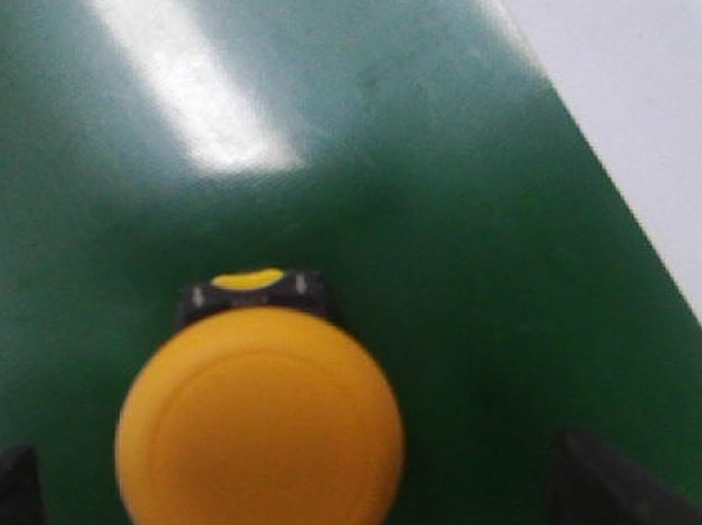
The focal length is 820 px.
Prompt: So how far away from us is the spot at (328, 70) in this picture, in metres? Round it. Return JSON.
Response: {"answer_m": 0.18}

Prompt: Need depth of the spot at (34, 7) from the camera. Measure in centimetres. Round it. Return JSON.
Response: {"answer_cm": 17}

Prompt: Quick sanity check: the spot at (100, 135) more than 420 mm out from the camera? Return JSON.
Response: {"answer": false}

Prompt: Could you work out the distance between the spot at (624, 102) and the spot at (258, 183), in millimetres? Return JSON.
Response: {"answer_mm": 133}

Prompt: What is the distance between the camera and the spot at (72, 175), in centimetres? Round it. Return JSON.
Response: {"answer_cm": 17}

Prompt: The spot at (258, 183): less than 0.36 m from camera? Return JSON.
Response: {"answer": true}

